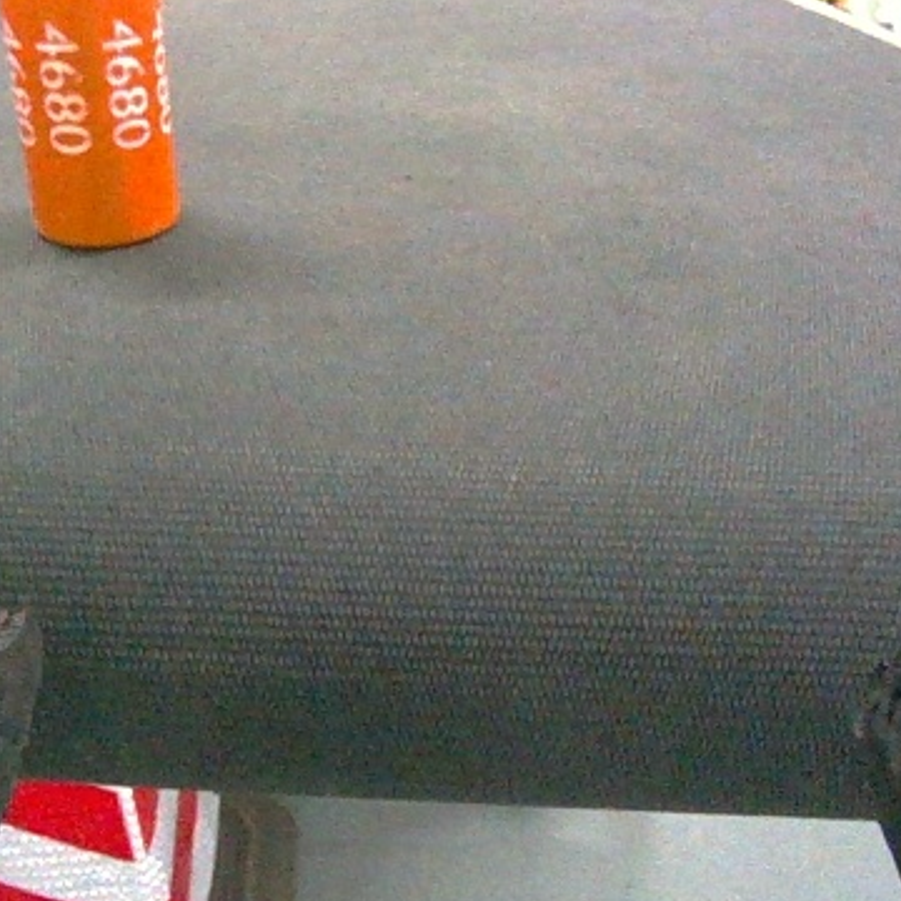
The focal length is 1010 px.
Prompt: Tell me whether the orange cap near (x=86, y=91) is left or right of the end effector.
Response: left

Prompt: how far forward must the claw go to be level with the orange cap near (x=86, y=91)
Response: approximately 21.5 centimeters

